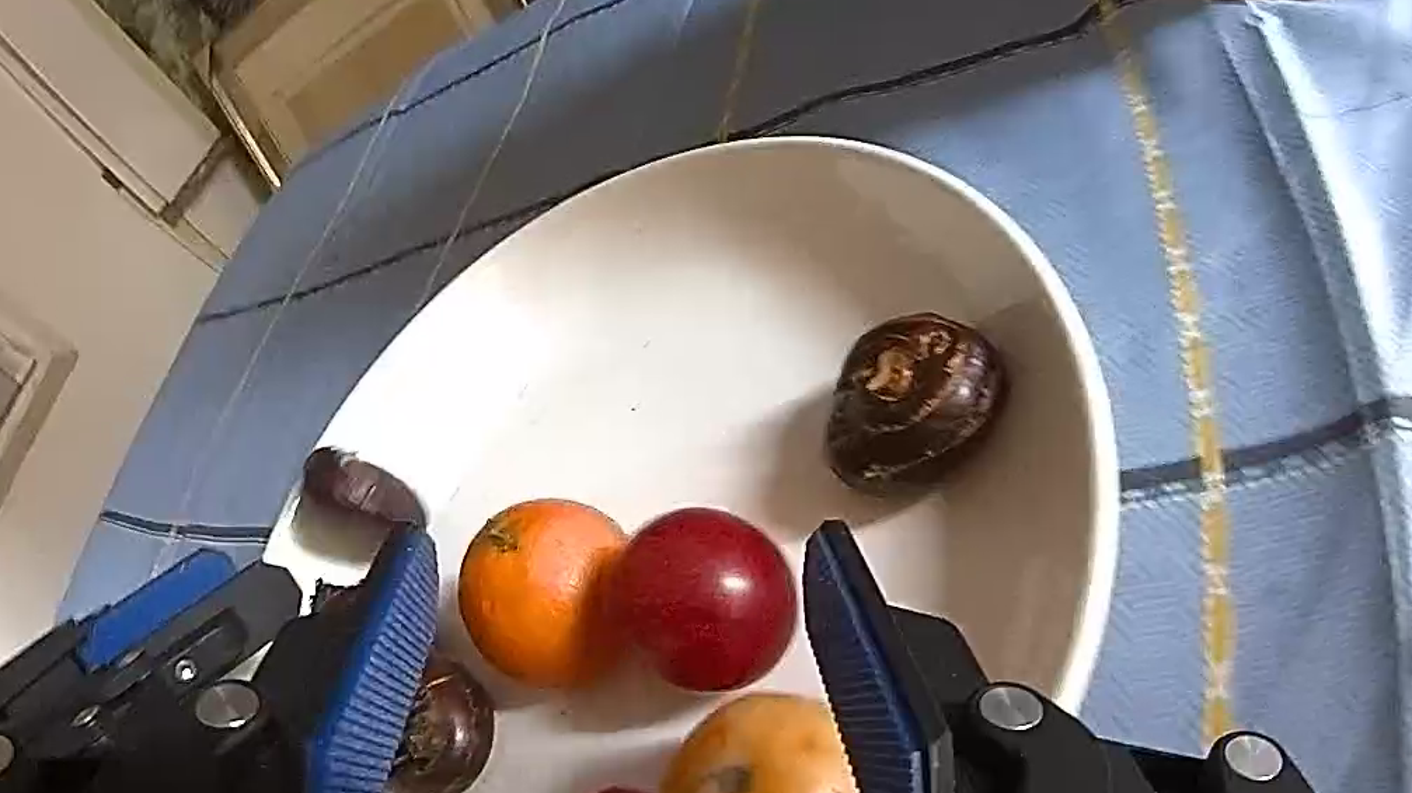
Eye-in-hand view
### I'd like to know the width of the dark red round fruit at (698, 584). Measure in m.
~0.034 m

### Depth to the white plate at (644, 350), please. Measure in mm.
~269 mm

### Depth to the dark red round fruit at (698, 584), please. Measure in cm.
~16.1 cm

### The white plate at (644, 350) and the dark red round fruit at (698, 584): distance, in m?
~0.116 m

